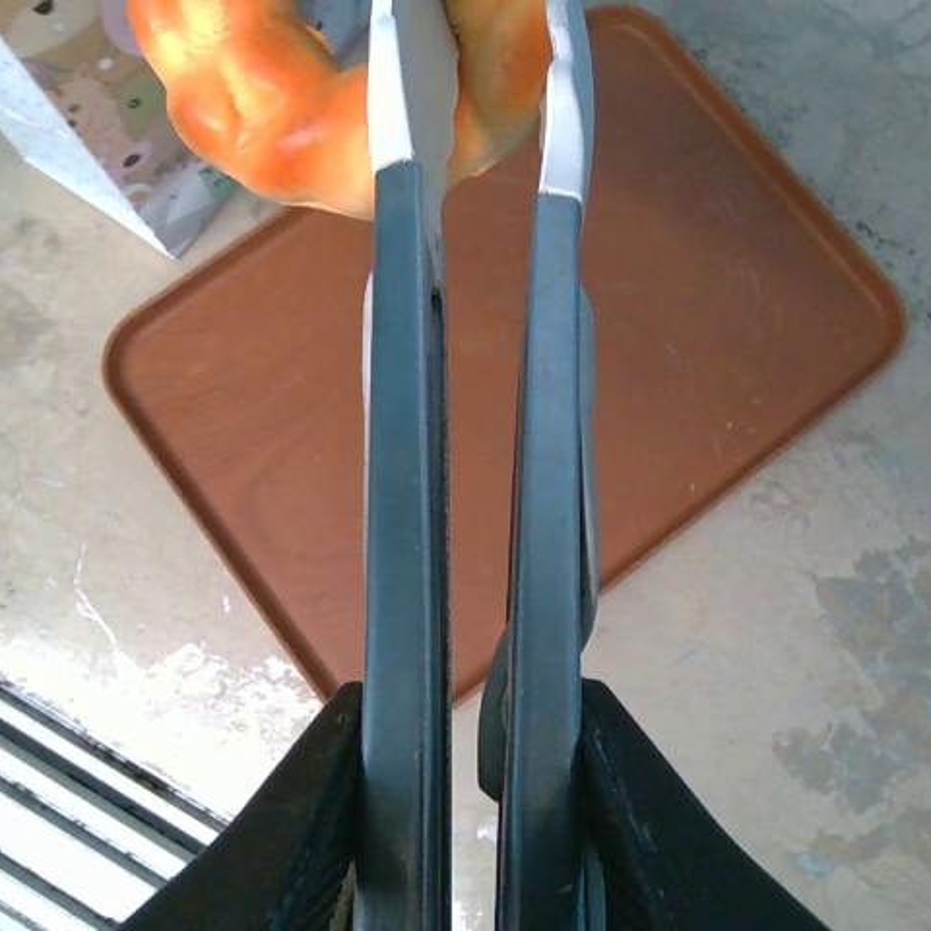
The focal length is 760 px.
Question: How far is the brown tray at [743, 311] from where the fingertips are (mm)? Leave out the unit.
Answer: 383

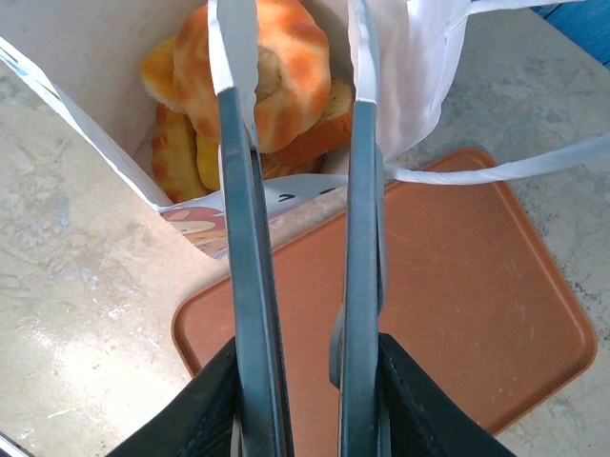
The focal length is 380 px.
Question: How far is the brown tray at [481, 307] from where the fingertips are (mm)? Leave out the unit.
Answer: 354

